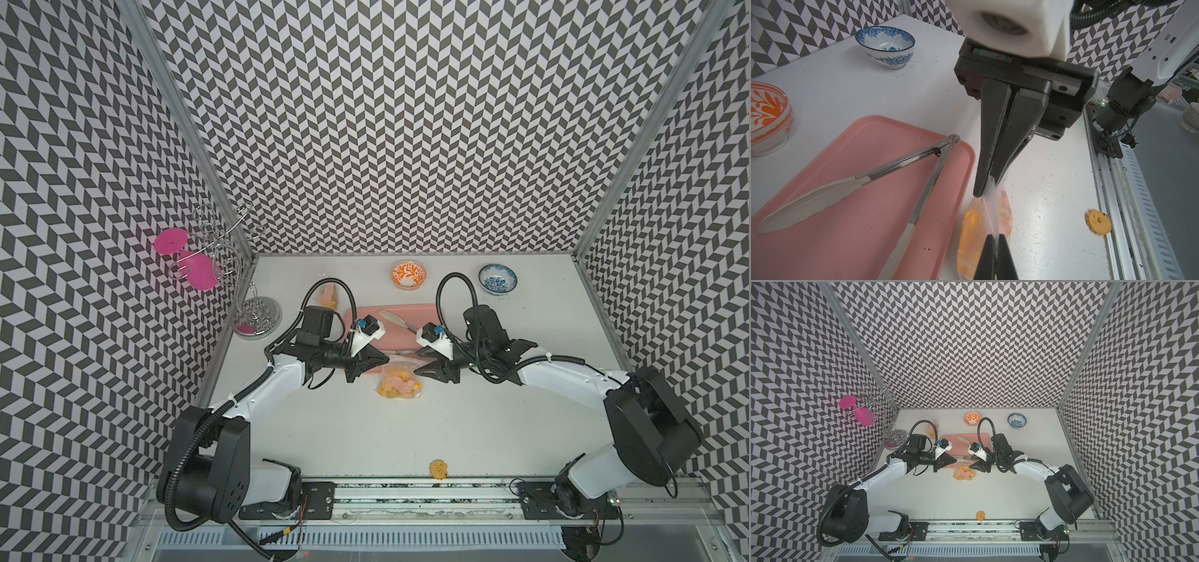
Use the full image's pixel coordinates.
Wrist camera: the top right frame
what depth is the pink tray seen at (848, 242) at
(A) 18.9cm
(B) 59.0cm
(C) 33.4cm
(A) 18.9cm
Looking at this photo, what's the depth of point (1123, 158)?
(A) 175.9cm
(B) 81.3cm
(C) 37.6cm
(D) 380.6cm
(C) 37.6cm
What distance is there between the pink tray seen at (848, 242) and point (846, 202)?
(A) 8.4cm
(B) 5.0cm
(B) 5.0cm
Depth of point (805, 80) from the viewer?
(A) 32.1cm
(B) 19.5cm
(A) 32.1cm
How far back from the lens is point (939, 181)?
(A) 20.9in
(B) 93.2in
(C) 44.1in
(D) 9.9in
(D) 9.9in
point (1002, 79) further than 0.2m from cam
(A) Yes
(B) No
(B) No
